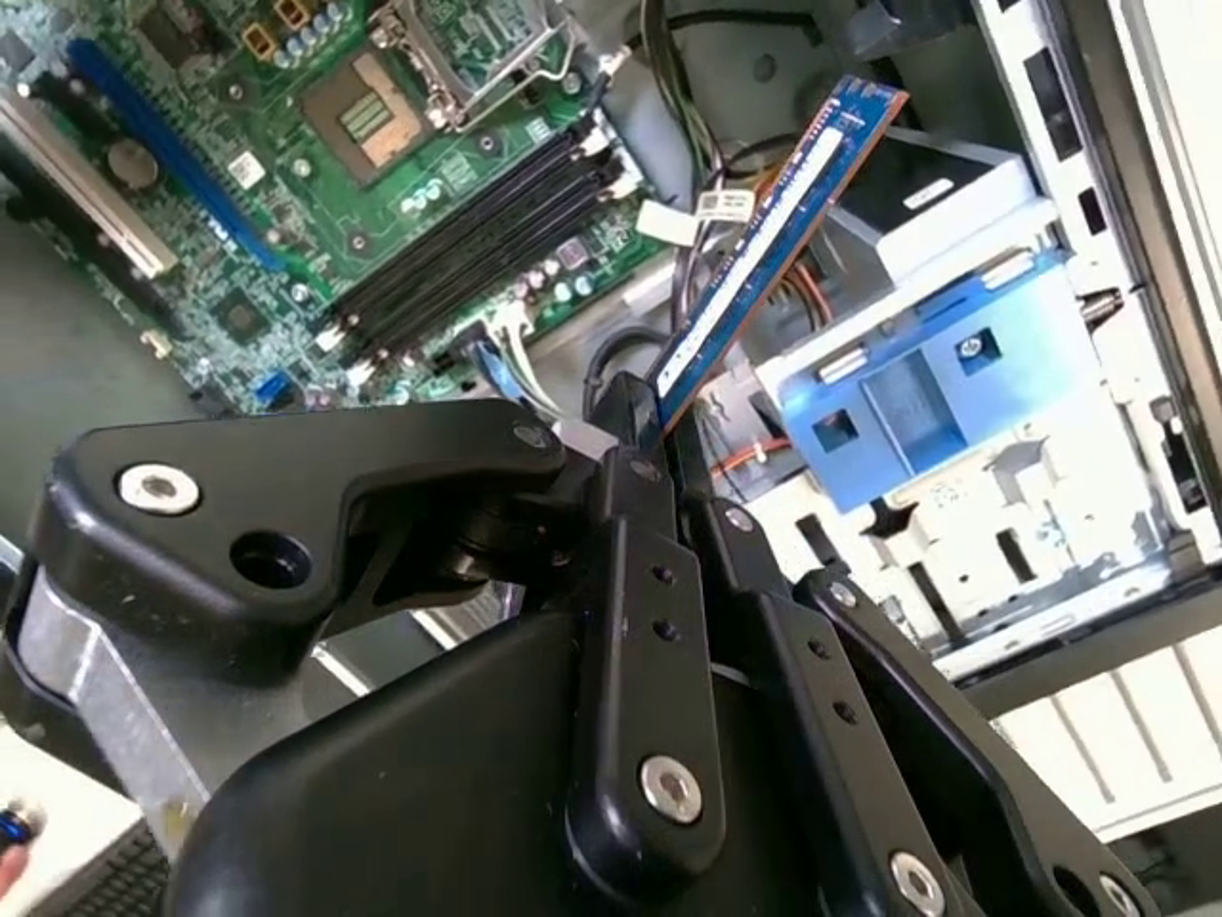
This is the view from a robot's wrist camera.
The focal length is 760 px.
[INFO] longest extent of the ram: 3in
[INFO] blue drive caddy position in the image: column 917, row 402
